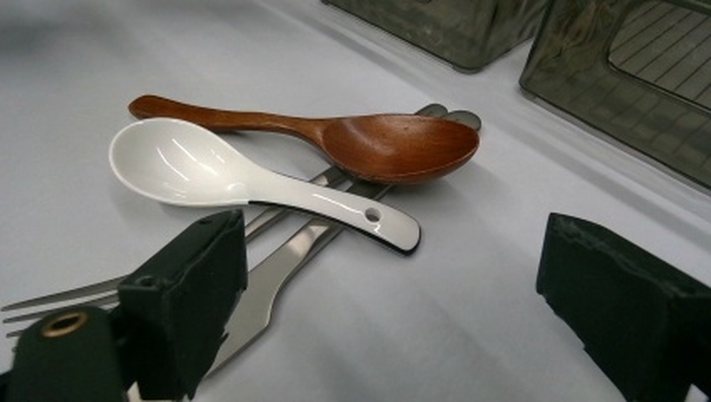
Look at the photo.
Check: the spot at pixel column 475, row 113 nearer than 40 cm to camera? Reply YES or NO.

YES

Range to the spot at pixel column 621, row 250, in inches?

2.9

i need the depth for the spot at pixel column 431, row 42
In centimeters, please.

22.0

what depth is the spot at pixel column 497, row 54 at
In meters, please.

0.217

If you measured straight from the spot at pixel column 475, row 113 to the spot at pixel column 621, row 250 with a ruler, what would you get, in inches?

5.3

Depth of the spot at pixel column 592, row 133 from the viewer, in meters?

0.180

